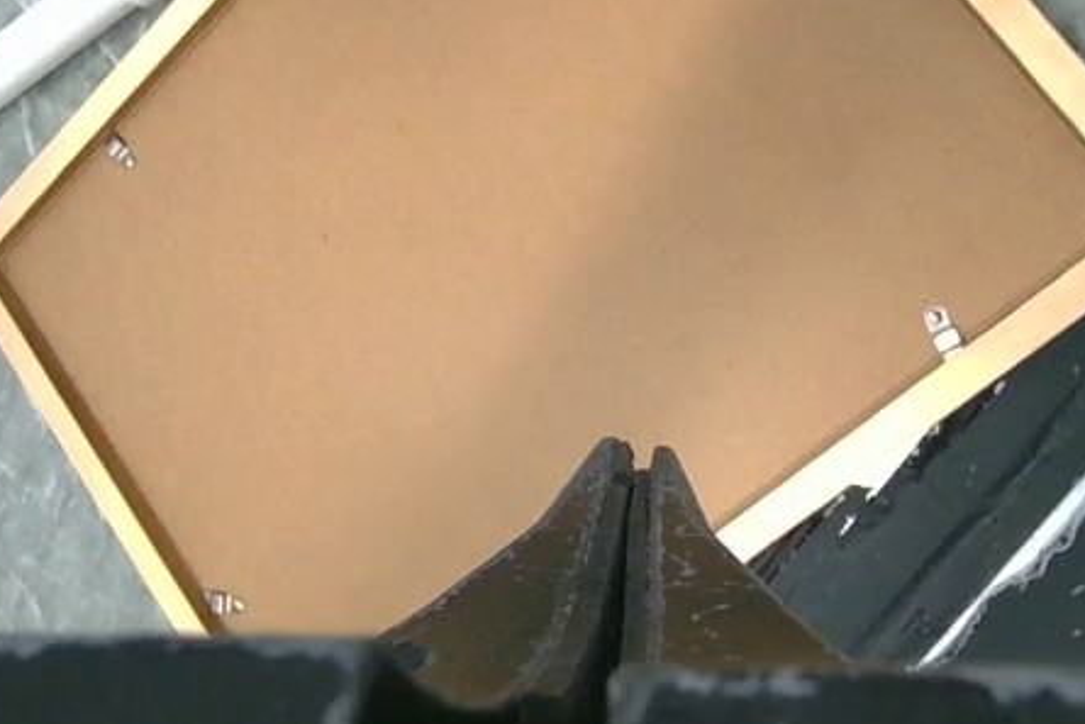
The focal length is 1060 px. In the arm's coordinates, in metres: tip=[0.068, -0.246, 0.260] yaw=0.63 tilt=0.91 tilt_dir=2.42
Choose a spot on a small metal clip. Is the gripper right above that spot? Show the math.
Small metal clip: at (939, 325)
Going straight down, the gripper lands at: (842, 382)
Offset right in the picture: about 0.035 m
Offset up in the picture: about 0.020 m
Picture right, in the arm's axes = (cos(yaw), sin(yaw)) = (cos(0.63), sin(0.63)) = (0.808, 0.589)
Picture up, in the arm's axes = (-sin(yaw), cos(yaw)) = (-0.589, 0.808)
Move = offset right * picture right + offset up * picture up = 0.035 * (0.808, 0.589) + 0.020 * (-0.589, 0.808) = (0.017, 0.037) m
New position = tip + move = (0.068, -0.246) + (0.017, 0.037) = (0.085, -0.209) m
Length of the move = sqrt(0.017^2 + 0.037^2) = 0.041 m
Lined up (within 0.02 m)? 0.041 >= 0.02, so no
